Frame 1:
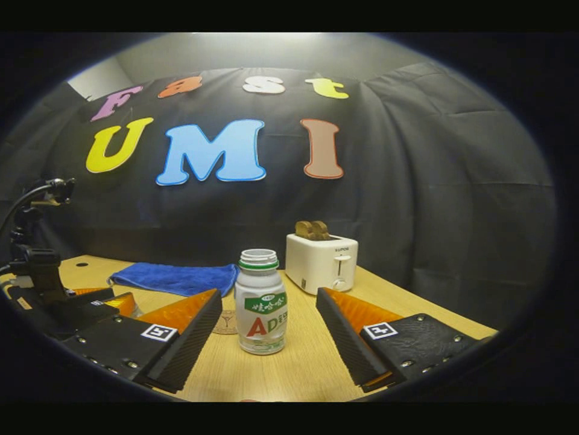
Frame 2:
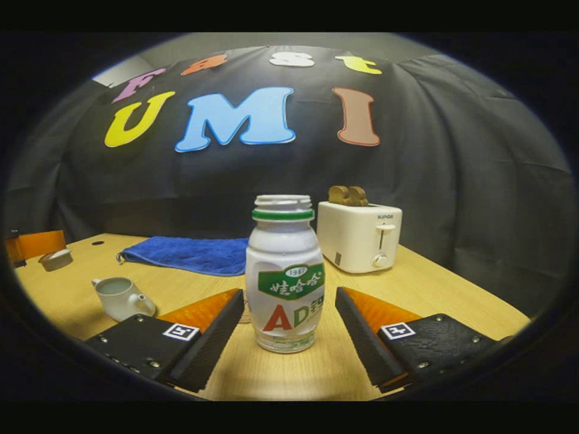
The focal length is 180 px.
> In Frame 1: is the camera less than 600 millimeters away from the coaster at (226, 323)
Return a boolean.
True
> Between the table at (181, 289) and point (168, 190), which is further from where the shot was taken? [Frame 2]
point (168, 190)
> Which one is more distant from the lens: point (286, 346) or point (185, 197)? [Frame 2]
point (185, 197)
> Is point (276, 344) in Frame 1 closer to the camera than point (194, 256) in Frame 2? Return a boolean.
True
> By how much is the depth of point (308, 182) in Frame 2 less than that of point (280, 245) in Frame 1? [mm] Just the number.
78
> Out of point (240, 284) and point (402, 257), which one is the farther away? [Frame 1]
point (402, 257)
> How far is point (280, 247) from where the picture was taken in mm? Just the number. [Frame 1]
570
